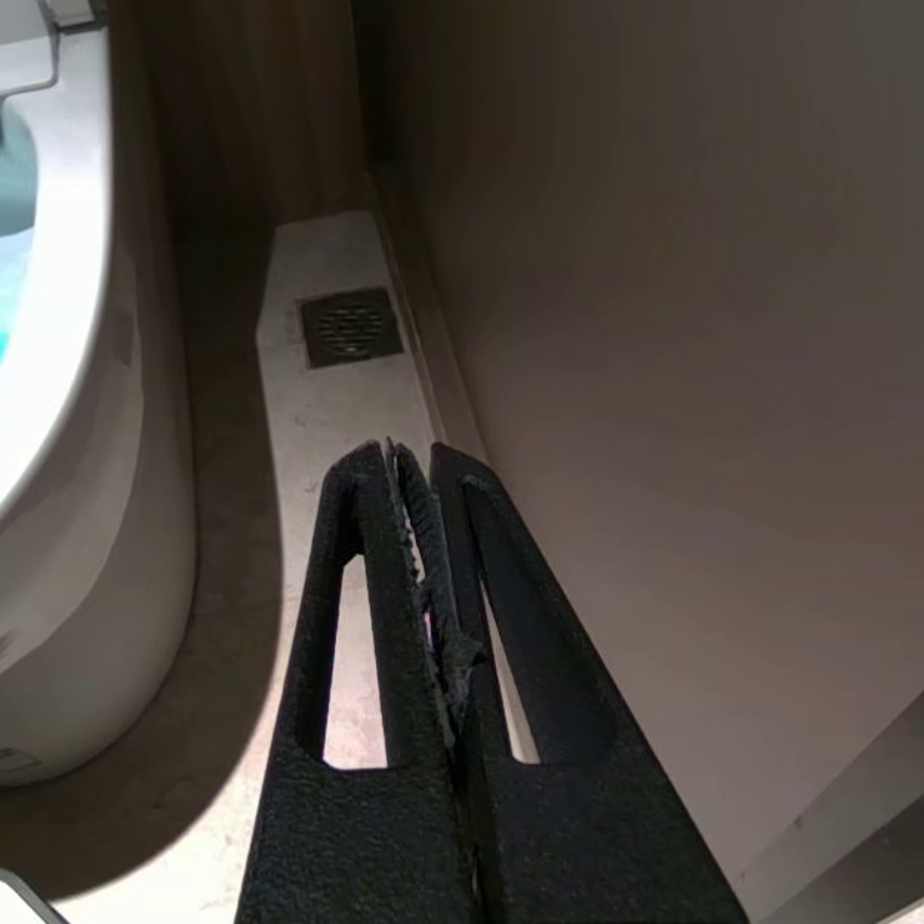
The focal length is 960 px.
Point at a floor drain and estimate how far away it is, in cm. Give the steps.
Pixel: (351, 333)
Edge pixels: (304, 334), (395, 318)
Apparent size = √((395 − 304)² + (334 − 318)²) = 92 px
True size ≈ 10.0 cm
Distance from the camera = focal length × true size / apparent size = 960 × 10.0 / 92 = 104.3 cm
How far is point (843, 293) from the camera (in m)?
0.21
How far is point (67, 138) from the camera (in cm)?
57.6
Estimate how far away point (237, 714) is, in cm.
79.4
